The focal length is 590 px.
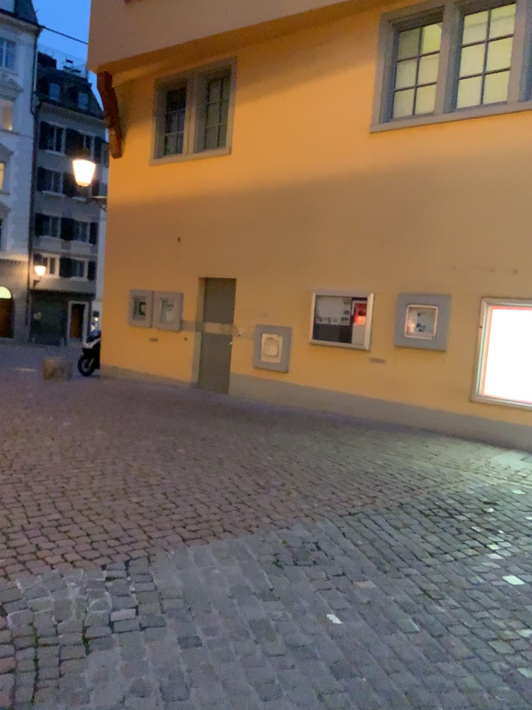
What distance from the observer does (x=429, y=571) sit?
3.33m

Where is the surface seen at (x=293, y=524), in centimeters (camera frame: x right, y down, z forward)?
(19, 117, 394)

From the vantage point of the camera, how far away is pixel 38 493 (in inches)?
161

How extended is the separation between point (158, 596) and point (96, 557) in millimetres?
546

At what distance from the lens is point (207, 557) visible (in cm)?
330

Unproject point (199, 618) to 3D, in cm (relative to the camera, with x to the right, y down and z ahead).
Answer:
(-29, 121, 265)

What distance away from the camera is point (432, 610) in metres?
2.87

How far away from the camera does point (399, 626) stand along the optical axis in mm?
2693

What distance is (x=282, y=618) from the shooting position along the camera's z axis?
2699 mm

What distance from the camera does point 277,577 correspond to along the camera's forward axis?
3121 mm

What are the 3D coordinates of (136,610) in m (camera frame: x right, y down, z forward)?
(-0.59, 1.19, 2.68)

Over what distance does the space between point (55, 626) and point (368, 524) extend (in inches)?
87.1

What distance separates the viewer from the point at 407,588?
3.10 metres

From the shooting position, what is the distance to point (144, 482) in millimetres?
4570
